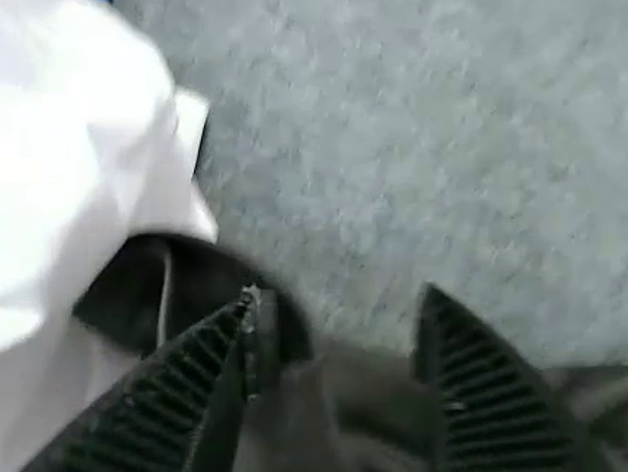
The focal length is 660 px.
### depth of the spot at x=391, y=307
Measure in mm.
Maybe 250 millimeters.

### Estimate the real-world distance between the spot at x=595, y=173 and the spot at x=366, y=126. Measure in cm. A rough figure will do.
The distance is about 10 centimeters.

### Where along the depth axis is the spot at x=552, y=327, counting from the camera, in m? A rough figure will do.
The spot at x=552, y=327 sits about 0.26 meters away.

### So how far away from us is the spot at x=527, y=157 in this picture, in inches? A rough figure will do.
It's about 10 inches away.

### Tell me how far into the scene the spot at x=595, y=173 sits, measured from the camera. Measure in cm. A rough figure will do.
About 27 centimeters.

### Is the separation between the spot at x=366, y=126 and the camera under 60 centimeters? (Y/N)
Y

